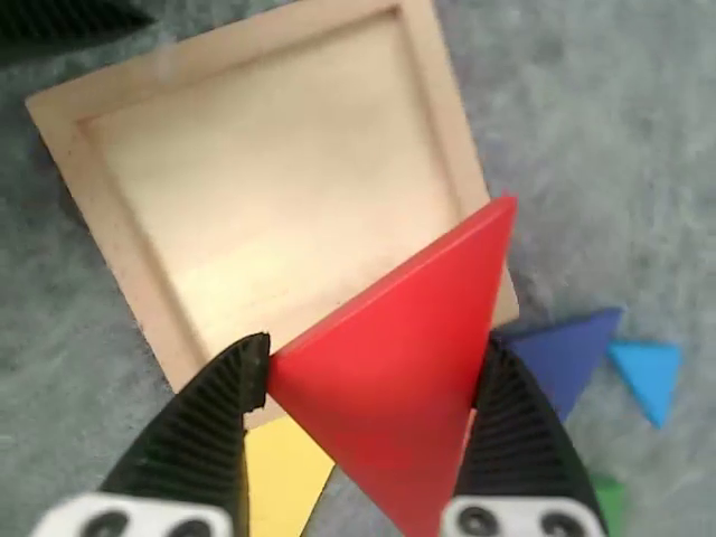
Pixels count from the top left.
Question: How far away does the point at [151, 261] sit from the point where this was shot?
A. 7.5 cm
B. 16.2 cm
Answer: B. 16.2 cm

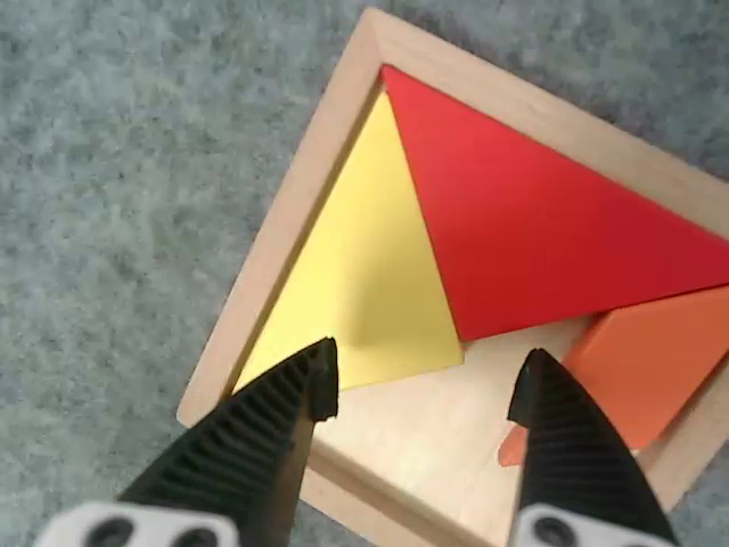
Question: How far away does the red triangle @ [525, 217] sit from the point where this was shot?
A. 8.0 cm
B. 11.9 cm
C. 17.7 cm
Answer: B. 11.9 cm

